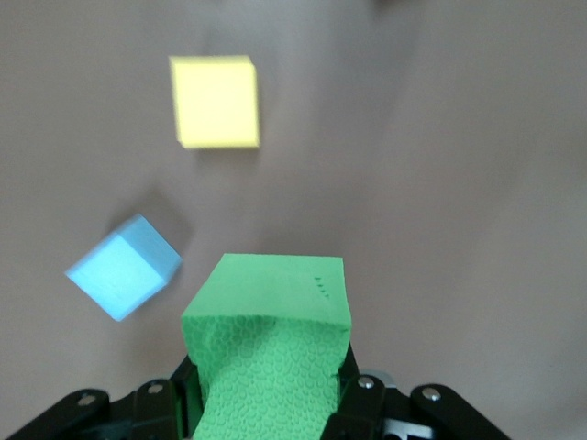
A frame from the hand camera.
Operator: Teleop here, how wide is the blue block seen at [123, 267] so I can set the jaws?
Robot: 82 mm
Operator: Could you tell me how far apart the green block seen at [271, 353] and the blue block seen at [123, 267] really are?
Robot: 234 mm
